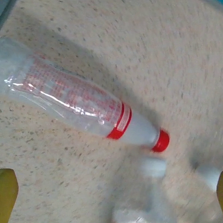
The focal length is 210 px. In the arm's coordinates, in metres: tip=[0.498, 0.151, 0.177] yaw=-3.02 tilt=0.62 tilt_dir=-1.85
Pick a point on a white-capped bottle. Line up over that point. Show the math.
White-capped bottle: pixel (149, 205)
Going straight down, the gripper lands at: (79, 144)
Gap right in the picture: about 0.088 m
Gap up in the picture: about -0.077 m
Picture right, in the arm's axes = (cos(yaw), sin(yaw)) = (cos(-3.02), sin(-3.02)) = (-0.993, -0.121)
Picture up, in the arm's axes = (-sin(yaw), cos(yaw)) = (0.121, -0.993)
Move = gap right * picture right + gap up * picture up = 0.088 * (-0.993, -0.121) + (-0.077) * (0.121, -0.993) = (-0.097, 0.066) m
Goal = tip + move = (0.498, 0.151) + (-0.097, 0.066) = (0.401, 0.217) m
Length of the move = sqrt((-0.097)^2 + 0.066^2) = 0.117 m
Lined up before the move (within 0.02 m)? 0.117 >= 0.02, so no
